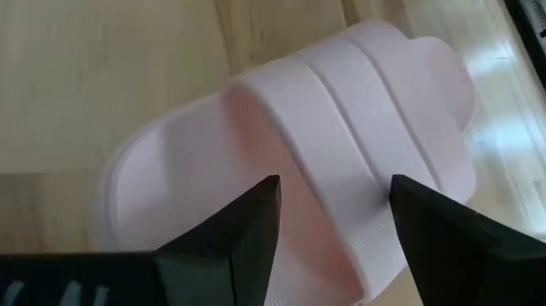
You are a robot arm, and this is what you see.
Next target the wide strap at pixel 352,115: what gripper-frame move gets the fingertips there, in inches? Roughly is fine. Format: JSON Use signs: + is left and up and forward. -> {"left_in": 0, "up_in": 1, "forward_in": 0}
